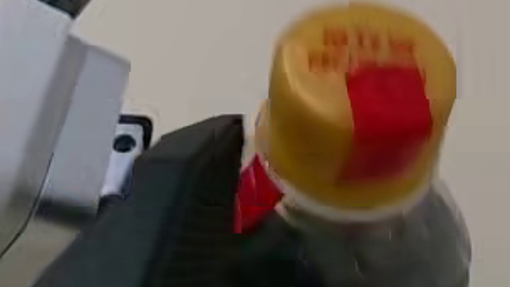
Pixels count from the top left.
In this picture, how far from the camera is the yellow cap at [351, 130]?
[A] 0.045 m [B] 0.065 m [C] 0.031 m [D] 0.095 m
D
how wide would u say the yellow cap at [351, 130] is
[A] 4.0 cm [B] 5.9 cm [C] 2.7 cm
C
